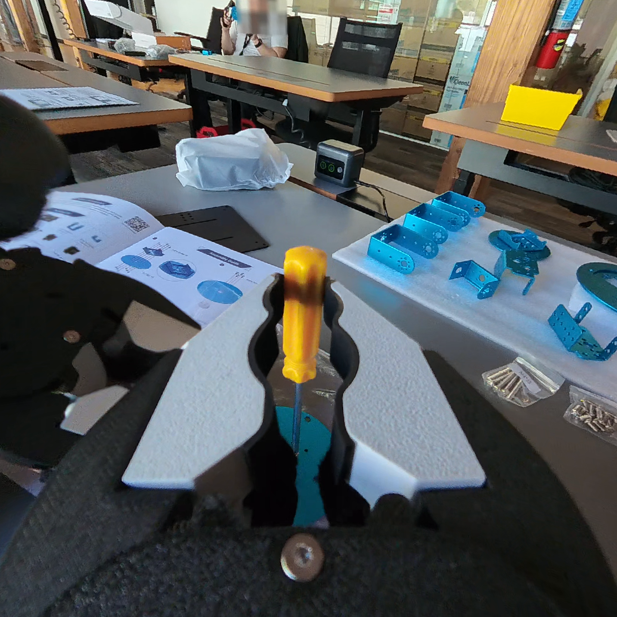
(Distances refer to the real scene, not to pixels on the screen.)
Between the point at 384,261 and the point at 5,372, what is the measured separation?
362 mm

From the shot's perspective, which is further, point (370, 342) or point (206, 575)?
point (370, 342)

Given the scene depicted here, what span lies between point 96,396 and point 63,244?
29.9 cm

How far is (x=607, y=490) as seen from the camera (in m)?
0.226

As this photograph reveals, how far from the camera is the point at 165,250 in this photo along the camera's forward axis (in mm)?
404

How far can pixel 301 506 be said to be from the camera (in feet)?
0.653

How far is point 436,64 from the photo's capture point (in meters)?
3.673

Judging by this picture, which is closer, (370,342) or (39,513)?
(39,513)

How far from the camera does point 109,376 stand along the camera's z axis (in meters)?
0.186

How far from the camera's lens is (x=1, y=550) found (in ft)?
0.581

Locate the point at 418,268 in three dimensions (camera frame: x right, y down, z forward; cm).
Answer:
(13.4, -4.8, 41.9)

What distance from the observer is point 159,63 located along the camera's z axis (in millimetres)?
2237

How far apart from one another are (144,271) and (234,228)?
0.139m

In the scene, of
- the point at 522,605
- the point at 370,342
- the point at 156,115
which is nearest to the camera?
the point at 522,605

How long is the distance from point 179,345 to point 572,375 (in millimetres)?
323

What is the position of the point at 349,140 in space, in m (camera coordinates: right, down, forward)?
(0.227, -0.901, 1.891)

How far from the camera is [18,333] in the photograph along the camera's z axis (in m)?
0.142

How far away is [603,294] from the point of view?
368mm

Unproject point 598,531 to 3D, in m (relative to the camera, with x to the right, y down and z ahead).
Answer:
(0.175, 0.135, 0.205)

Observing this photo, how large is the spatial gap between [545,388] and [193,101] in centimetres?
292.8

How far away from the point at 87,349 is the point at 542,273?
482 millimetres

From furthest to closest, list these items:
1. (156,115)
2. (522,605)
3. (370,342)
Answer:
(156,115) → (370,342) → (522,605)
